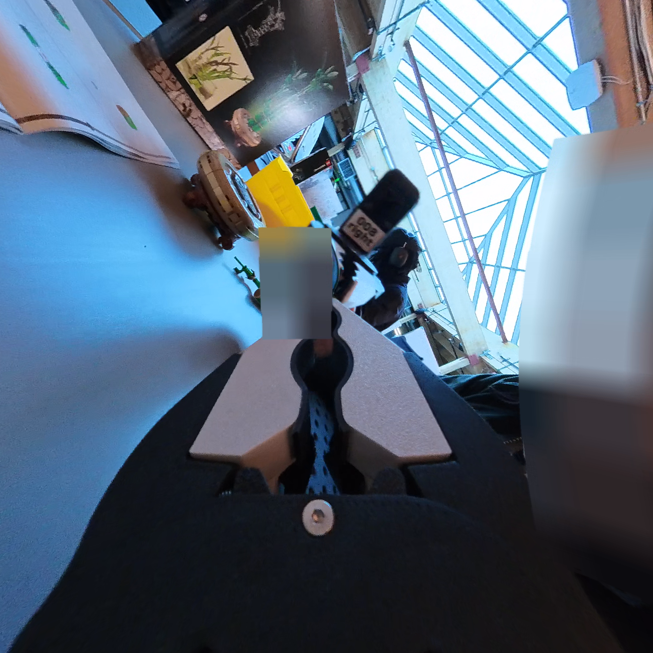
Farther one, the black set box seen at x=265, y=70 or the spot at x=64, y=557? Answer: The black set box seen at x=265, y=70
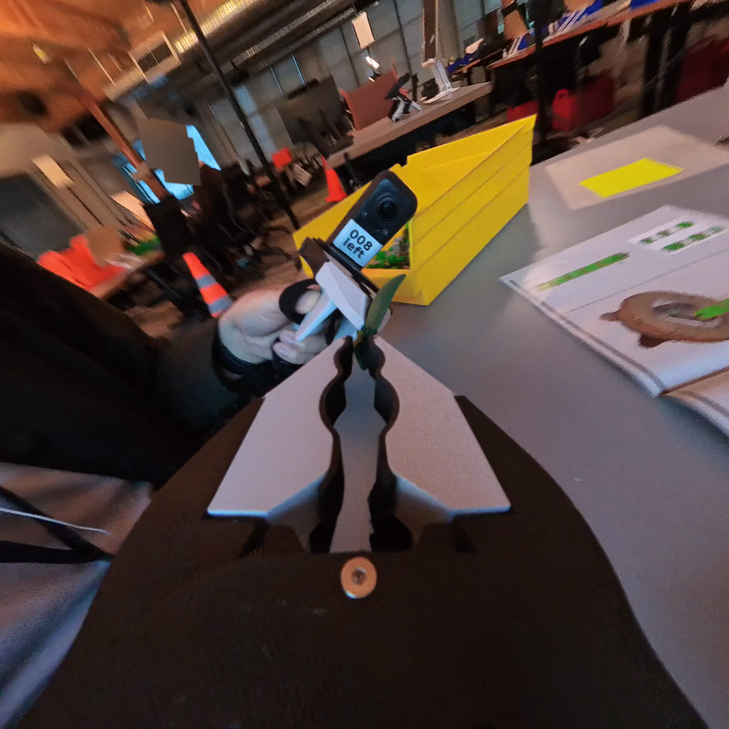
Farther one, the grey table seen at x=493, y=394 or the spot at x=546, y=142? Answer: The spot at x=546, y=142
